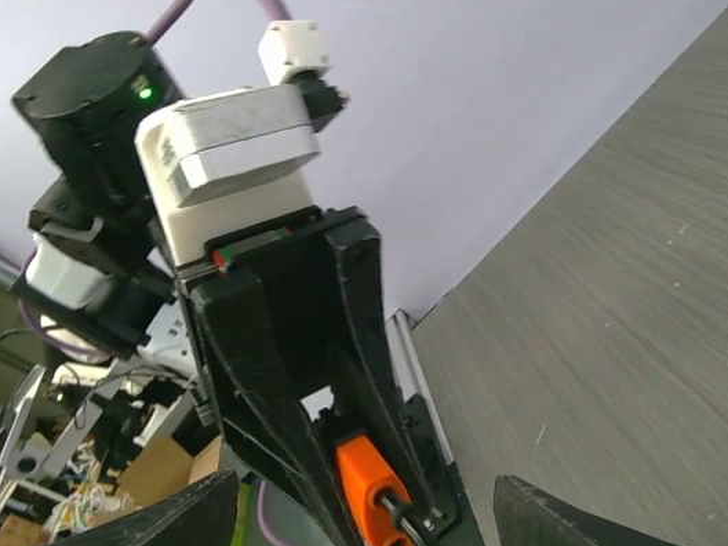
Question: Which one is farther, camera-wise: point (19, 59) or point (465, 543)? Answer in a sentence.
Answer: Between point (19, 59) and point (465, 543), the greater distance from the camera belongs to point (19, 59).

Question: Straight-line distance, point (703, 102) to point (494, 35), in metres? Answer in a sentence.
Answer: A string stretched from point (703, 102) to point (494, 35) would measure 0.307 m.

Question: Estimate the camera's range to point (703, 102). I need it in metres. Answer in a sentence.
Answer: In camera coordinates, point (703, 102) has a depth of 0.464 m.

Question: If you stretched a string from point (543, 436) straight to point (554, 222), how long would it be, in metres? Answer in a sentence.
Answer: A string stretched from point (543, 436) to point (554, 222) would measure 0.214 m.

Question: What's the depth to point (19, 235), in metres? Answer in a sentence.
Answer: Point (19, 235) has a depth from the camera of 0.728 m.

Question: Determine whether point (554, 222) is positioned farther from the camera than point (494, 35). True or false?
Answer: false

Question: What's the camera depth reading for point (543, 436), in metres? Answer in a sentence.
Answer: The z-distance from the camera to point (543, 436) is 0.443 m.

